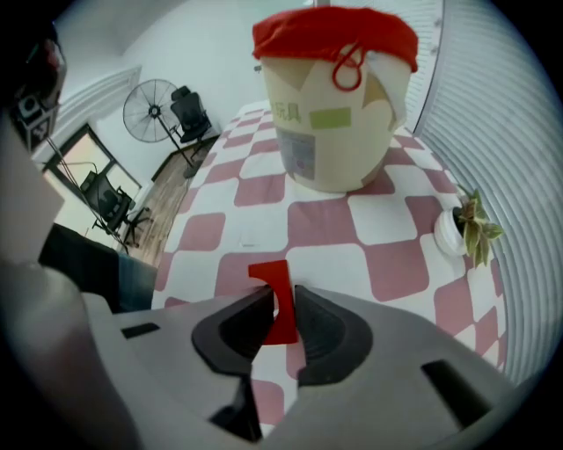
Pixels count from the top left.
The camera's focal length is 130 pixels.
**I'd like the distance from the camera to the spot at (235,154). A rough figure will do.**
30 centimetres.

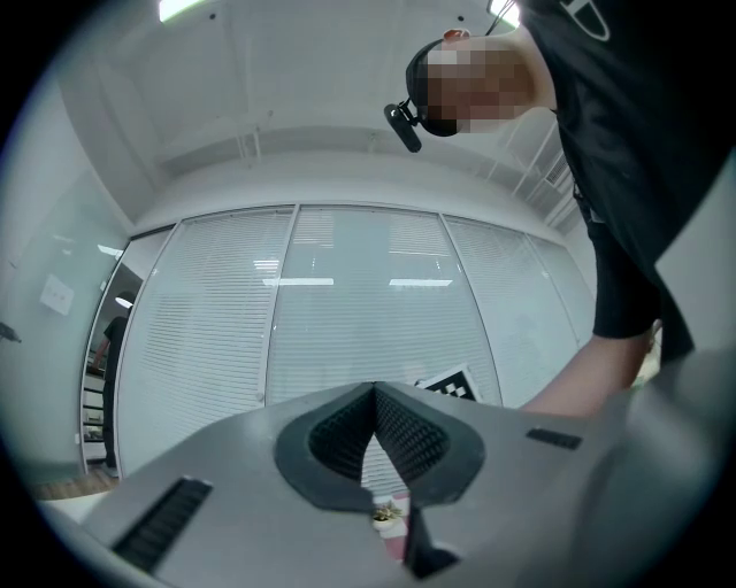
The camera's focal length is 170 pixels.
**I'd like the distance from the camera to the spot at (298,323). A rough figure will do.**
76 centimetres.

